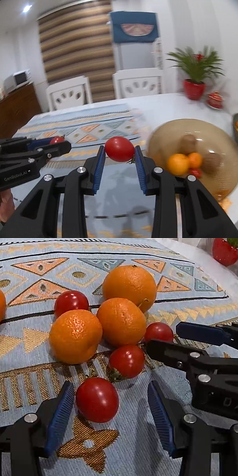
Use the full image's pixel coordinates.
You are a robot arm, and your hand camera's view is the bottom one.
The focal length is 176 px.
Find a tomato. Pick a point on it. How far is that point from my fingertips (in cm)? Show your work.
Where the fingertips would meet: at (109, 387), depth ≈ 13.1 cm
Tomato: at (97, 400), depth ≈ 10.1 cm
Forward = object depth − fingertip depth = 10.1 − 13.1 = -3.0 cm
Right of the fingertips ≈ -0.7 cm
Down from the fingertips ≈ 0.0 cm
Distance = √(forward² + right² + down²) = √((-3.0)² + (-0.7)² + 0.0²) = 3.1 cm
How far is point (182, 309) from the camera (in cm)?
23.5
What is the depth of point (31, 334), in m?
0.15
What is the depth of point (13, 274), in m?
0.19
